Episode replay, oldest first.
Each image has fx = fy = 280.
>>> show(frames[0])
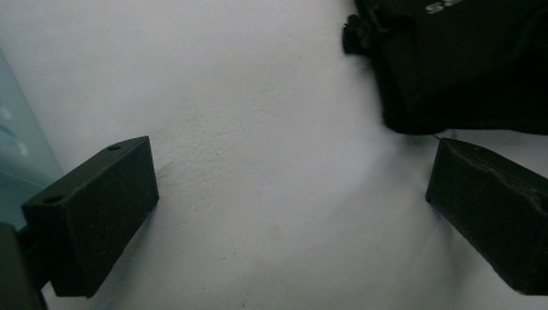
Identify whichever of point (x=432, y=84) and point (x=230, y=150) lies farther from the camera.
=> point (x=230, y=150)
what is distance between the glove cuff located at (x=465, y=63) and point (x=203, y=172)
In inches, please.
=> approximately 3.4 inches
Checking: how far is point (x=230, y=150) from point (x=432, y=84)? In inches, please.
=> approximately 2.7 inches
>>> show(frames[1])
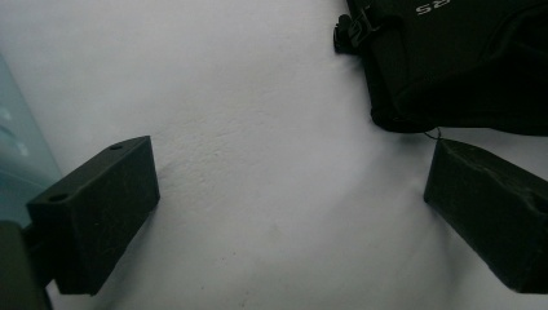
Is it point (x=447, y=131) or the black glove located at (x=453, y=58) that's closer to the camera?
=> the black glove located at (x=453, y=58)
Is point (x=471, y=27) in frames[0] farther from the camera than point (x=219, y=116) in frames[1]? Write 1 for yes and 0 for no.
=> 0
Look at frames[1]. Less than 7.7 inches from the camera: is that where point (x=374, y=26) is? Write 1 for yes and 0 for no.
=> 1
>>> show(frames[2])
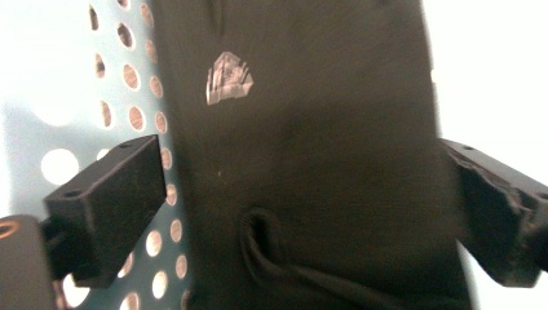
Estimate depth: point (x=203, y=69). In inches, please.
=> approximately 4.0 inches
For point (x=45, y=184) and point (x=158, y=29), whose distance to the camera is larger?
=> point (x=158, y=29)
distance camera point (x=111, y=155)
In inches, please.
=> approximately 3.0 inches
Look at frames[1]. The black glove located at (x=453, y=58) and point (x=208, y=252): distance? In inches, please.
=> approximately 3.6 inches
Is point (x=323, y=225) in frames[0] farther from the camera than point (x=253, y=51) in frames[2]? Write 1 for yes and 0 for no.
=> 0
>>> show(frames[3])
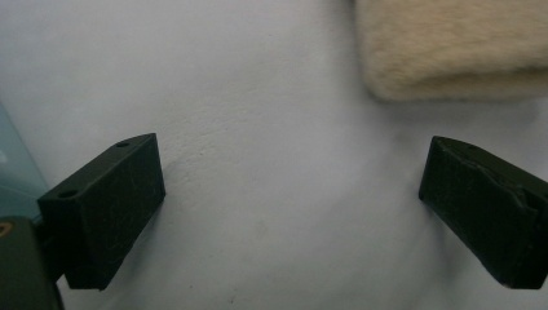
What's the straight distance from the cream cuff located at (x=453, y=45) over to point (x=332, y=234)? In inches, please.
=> approximately 3.0 inches
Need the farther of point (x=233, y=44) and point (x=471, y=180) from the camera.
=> point (x=233, y=44)
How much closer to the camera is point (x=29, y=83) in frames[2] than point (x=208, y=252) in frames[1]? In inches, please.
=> 0.8 inches
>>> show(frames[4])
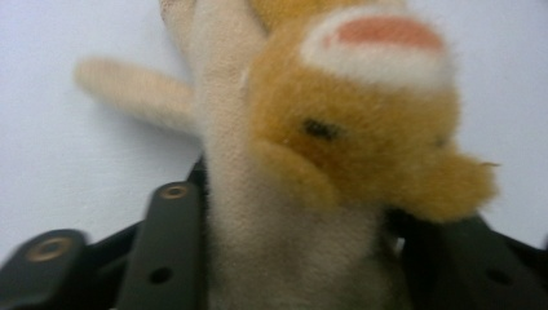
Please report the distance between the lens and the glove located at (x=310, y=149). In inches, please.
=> approximately 2.6 inches
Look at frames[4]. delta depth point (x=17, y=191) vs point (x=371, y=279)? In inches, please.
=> approximately 1.3 inches
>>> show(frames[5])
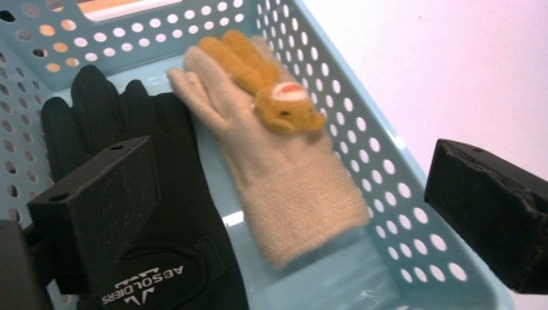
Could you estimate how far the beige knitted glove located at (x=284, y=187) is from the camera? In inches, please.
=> approximately 6.9 inches
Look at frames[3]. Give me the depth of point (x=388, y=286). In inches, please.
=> approximately 3.5 inches
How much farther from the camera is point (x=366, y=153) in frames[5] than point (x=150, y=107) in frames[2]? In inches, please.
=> 3.0 inches
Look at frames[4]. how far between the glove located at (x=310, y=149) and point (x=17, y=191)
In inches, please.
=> approximately 4.7 inches
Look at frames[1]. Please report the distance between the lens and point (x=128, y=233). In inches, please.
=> approximately 2.8 inches
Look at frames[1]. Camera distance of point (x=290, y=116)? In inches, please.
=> approximately 4.4 inches
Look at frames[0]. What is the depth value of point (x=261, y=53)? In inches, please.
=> approximately 4.8 inches
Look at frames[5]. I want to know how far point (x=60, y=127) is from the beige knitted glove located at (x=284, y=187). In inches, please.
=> approximately 6.3 inches
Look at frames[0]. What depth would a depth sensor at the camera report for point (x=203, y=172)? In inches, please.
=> approximately 3.9 inches
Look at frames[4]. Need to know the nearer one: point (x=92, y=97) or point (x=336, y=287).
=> point (x=336, y=287)
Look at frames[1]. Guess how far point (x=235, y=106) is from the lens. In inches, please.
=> approximately 4.4 inches
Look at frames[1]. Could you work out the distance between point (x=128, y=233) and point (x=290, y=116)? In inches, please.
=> approximately 2.7 inches
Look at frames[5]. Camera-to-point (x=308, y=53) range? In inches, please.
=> approximately 7.8 inches
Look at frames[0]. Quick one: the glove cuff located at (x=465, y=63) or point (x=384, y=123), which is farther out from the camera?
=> point (x=384, y=123)
